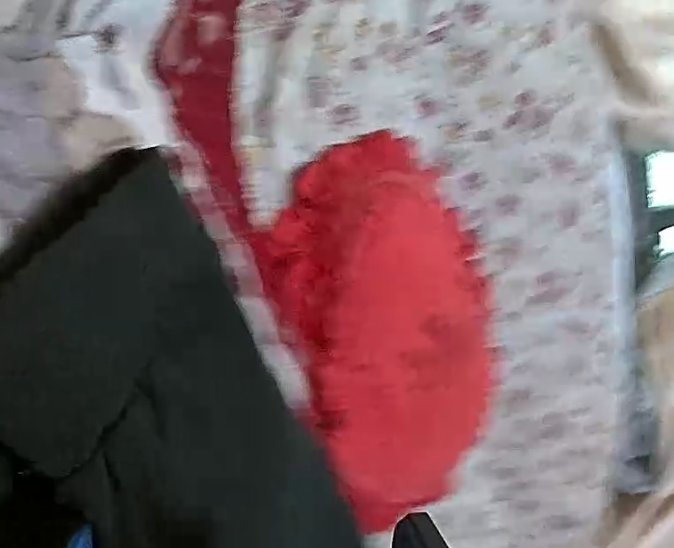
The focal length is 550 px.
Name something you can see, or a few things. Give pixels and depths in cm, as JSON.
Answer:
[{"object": "black pants", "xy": [113, 379], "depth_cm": 13.7}]

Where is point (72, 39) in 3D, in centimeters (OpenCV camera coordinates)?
(-11.8, -11.8, 22.4)

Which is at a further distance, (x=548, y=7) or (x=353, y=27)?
(x=548, y=7)

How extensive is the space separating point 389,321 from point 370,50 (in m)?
0.319

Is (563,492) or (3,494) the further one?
(563,492)

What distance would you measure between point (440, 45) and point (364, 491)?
0.534m

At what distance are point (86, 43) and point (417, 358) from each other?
0.402 meters

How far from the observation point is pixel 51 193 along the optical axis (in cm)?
18.0

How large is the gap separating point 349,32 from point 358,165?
6.18 inches

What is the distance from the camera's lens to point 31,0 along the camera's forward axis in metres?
0.171

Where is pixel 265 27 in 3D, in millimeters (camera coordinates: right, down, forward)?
(-61, -253, 514)

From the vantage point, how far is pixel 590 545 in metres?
1.003

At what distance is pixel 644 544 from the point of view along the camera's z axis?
1.046 m

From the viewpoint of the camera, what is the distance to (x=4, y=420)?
0.347 feet

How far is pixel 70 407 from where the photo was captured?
0.122 metres

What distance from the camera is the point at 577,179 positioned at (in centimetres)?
74.5

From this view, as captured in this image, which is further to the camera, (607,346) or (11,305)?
(607,346)

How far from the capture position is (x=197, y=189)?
0.337m
